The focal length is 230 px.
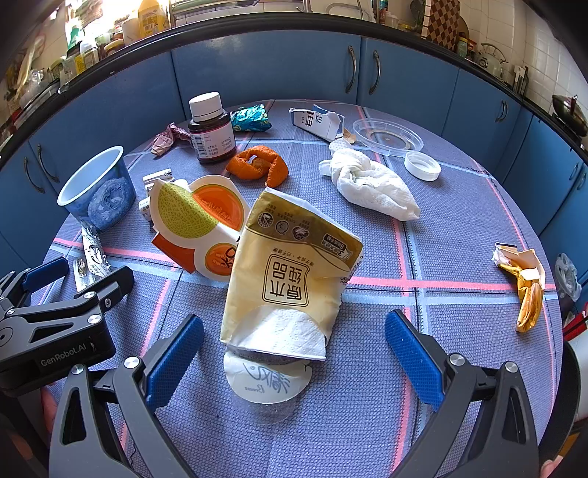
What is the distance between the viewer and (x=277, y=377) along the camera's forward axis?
86 mm

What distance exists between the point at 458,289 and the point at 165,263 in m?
0.20

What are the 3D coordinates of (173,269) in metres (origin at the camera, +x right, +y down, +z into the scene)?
(-0.079, 0.013, 0.132)

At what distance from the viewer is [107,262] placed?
134mm

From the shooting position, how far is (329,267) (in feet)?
0.34

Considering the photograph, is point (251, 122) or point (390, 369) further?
point (251, 122)

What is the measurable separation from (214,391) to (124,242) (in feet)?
0.46

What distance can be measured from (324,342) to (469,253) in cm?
13.2

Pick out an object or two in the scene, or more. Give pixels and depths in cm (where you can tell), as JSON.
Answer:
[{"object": "bench", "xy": [459, 221], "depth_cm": 15.4}, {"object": "countertop clutter", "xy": [110, 34]}]

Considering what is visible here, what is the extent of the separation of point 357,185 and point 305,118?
13.9 centimetres

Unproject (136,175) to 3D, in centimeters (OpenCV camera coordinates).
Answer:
(-18.6, -8.7, 20.7)

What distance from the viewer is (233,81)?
31.1cm

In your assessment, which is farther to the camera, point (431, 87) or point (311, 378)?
point (431, 87)

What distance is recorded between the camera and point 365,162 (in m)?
0.15

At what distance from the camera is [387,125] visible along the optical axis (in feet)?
0.85

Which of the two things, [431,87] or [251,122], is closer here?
[251,122]

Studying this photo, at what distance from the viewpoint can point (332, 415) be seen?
8.3 centimetres

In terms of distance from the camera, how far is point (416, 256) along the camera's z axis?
0.441ft
